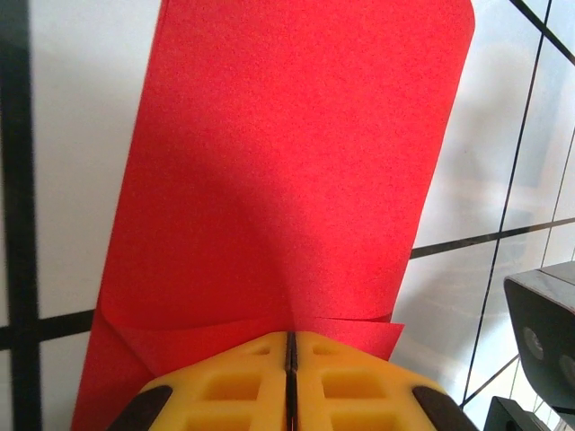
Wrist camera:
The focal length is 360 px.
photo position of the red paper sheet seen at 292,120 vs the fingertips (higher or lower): higher
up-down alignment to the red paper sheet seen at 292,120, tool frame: 2 in up
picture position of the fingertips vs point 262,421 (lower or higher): higher
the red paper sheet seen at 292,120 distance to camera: 3 in
